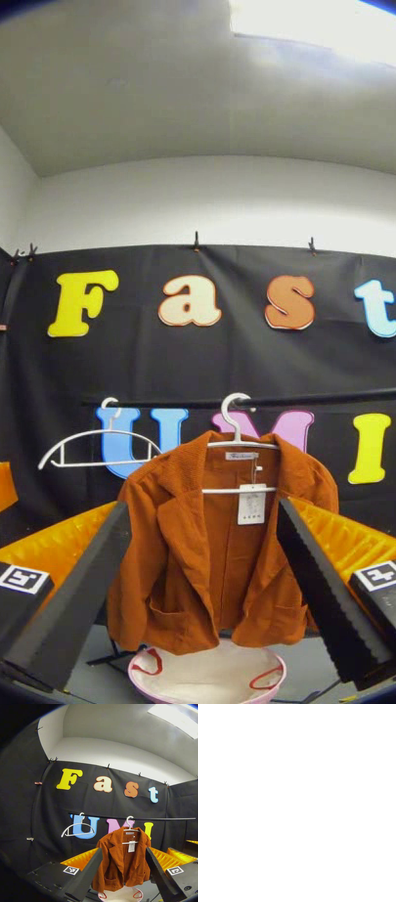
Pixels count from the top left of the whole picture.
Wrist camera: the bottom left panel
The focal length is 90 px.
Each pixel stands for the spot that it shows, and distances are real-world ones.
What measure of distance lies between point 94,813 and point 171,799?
43.94 inches

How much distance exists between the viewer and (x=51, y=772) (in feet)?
3.500

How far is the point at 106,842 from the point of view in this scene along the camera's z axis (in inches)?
18.34

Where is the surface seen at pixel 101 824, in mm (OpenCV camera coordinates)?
(16, 263, 1017)

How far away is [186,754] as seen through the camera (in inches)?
47.06

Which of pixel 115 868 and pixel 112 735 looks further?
pixel 112 735

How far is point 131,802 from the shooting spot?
43.82 inches

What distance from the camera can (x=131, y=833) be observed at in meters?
0.513

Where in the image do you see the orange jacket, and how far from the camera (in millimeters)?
(122, 857), 419 millimeters

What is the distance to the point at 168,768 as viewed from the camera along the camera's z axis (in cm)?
167.1

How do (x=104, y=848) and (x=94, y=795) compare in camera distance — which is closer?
(x=104, y=848)

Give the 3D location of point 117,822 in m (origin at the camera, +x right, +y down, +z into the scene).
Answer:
(0.213, 0.258, 1.040)

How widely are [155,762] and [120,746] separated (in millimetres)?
947

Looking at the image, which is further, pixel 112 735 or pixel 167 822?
pixel 112 735

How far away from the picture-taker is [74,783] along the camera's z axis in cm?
107.4

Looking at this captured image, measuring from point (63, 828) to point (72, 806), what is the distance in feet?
0.958

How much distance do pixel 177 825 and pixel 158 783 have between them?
80.7 centimetres

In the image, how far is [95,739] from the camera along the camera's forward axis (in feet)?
5.791
